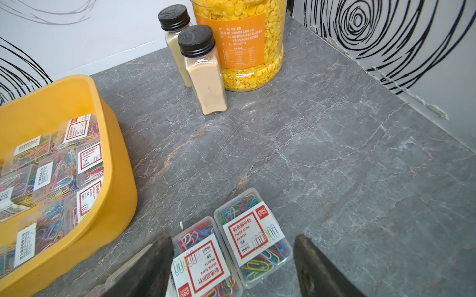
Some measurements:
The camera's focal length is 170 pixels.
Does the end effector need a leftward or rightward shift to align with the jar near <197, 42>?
left
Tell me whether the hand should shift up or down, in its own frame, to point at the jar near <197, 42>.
up
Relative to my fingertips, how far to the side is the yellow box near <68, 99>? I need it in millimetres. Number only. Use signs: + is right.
-261
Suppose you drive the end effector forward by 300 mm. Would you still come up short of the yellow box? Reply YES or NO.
NO
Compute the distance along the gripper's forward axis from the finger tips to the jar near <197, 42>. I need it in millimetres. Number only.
150
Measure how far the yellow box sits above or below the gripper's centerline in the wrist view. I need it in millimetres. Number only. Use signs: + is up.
35
